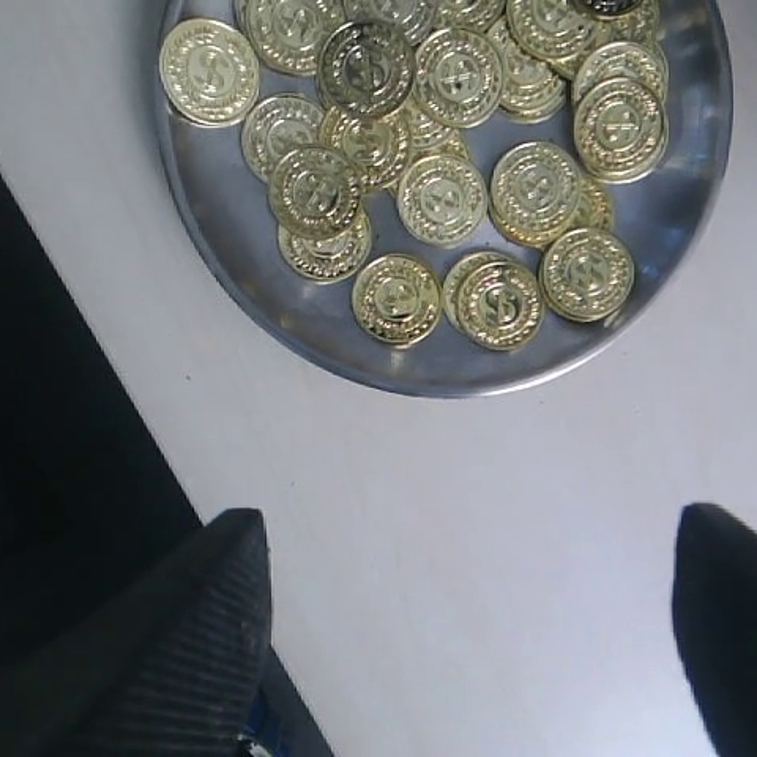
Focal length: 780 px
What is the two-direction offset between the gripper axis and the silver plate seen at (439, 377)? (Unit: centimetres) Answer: It's 1.0 cm left and 4.0 cm down.
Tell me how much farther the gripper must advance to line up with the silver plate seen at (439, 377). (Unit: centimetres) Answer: Roughly 17.2 cm ahead of the tips.
